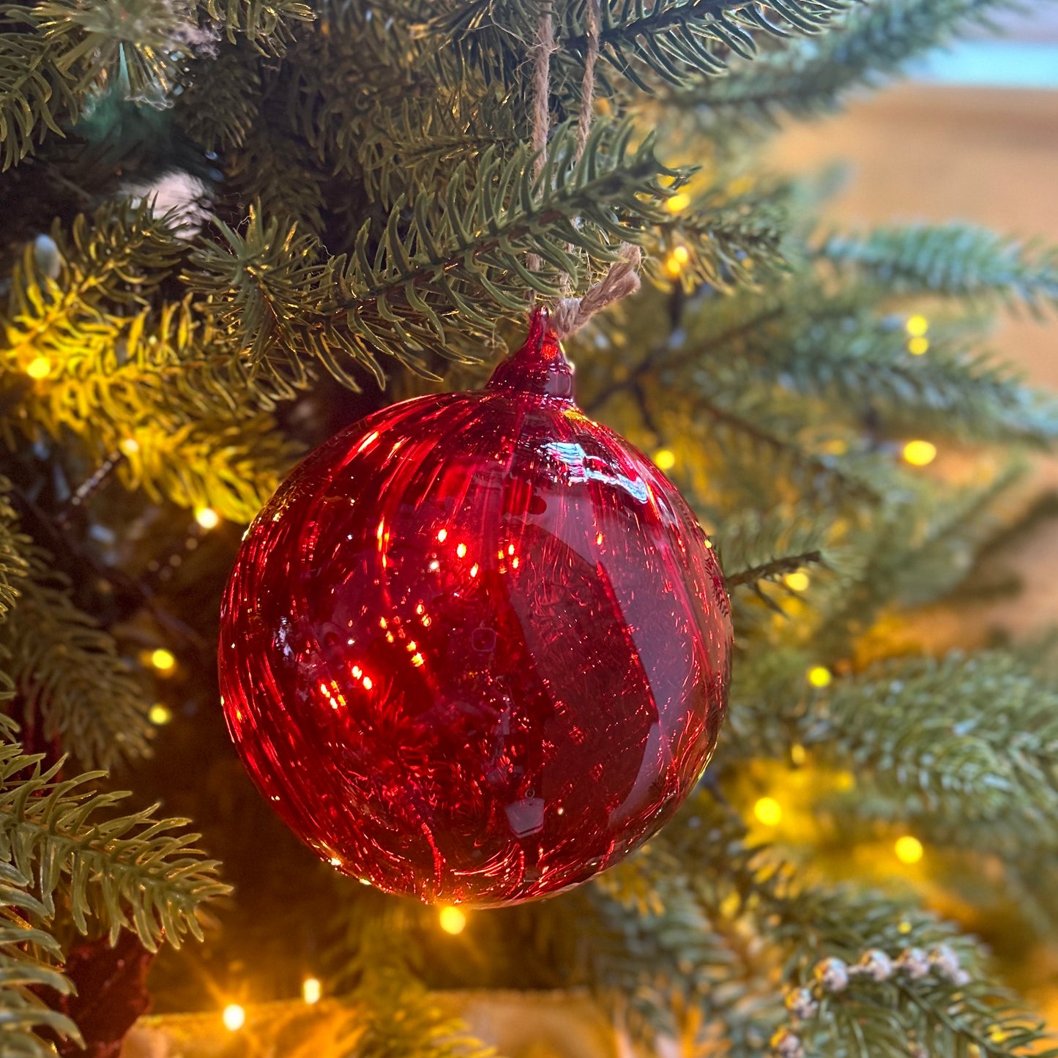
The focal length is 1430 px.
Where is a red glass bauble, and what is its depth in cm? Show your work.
Pixel: (478, 644)
Endpoints: (411, 894), (546, 314)
Span in the image = √((546 - 411)² + (894 - 314)²) = 596 px
Actual span ≈ 11.6 cm
Depth = focal length × actual span / span in the image = 1430 × 11.6 / 596 = 27.8 cm
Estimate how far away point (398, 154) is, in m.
0.32
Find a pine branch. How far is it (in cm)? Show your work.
Pixel: (434, 261)
Endpoints: (222, 328), (675, 176)
Span in the image = √((675 - 222)² + (328 - 176)²) = 478 px
Actual span ≈ 9.2 cm
Depth = focal length × actual span / span in the image = 1430 × 9.2 / 478 = 27.5 cm
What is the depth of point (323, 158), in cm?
33.4
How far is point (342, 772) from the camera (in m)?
0.28
